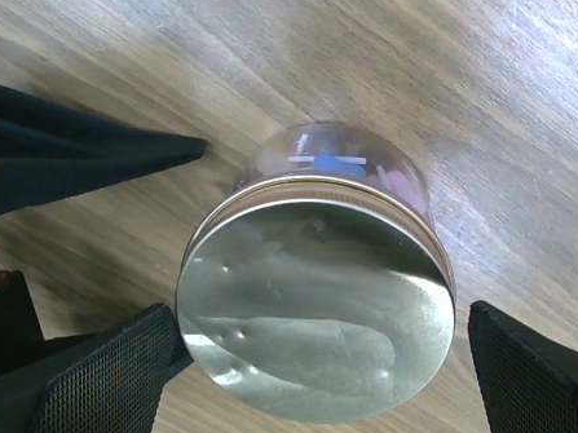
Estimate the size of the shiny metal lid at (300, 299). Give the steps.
Real size ≈ 7.9 cm
Opposite edges: (177, 299), (453, 299)
Size in pixels = 453 − 177 = 276 px
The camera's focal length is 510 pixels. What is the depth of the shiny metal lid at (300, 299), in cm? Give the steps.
Depth = focal length × real size ÷ size in pixels = 510 × 7.9 ÷ 276 = 14.6 cm
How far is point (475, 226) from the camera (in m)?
0.204
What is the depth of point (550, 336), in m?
0.229
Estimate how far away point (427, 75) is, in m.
0.176
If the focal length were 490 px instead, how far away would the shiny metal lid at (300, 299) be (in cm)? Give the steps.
Depth = focal length × real size ÷ size in pixels = 490 × 7.9 ÷ 276 = 14.0 cm
